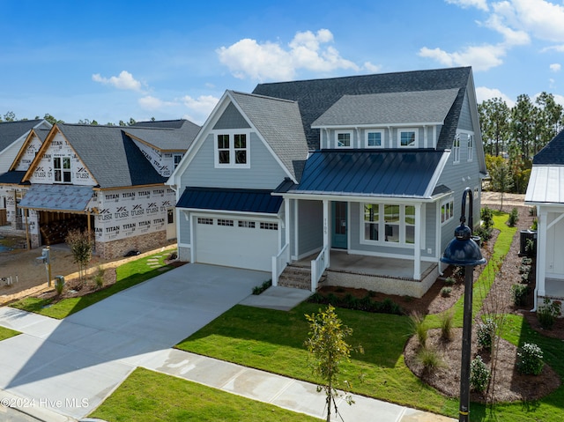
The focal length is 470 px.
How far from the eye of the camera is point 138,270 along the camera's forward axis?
21.2 meters

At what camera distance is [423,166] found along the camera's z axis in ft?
57.8

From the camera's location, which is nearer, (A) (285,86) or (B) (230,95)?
(B) (230,95)

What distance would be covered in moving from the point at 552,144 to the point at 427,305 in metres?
9.47

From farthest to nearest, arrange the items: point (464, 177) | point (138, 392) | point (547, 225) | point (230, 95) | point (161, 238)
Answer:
point (161, 238)
point (464, 177)
point (230, 95)
point (547, 225)
point (138, 392)

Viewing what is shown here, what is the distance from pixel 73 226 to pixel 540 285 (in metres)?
24.8

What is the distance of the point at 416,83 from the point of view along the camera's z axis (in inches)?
893

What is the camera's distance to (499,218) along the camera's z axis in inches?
1288

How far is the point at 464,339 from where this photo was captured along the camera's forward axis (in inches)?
277

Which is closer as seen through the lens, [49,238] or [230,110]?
[230,110]

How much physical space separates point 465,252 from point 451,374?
528 centimetres

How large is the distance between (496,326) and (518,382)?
140cm

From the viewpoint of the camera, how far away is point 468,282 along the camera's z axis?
22.4 feet

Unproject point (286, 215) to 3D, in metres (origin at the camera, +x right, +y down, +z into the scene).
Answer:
(0.19, 0.17, 18.45)

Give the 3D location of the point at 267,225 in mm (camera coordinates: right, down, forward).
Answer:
(-608, 627, 19812)

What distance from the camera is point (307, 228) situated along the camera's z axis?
20.1 m

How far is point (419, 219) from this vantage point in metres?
15.8

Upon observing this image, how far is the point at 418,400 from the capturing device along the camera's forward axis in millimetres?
9734

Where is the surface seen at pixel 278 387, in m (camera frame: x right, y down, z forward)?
(-0.07, 3.92, 10.52)

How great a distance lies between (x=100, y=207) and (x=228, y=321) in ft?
41.8

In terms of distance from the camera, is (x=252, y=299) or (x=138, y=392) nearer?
(x=138, y=392)

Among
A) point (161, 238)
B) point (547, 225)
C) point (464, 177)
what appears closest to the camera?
point (547, 225)

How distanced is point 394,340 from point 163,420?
6.34 metres
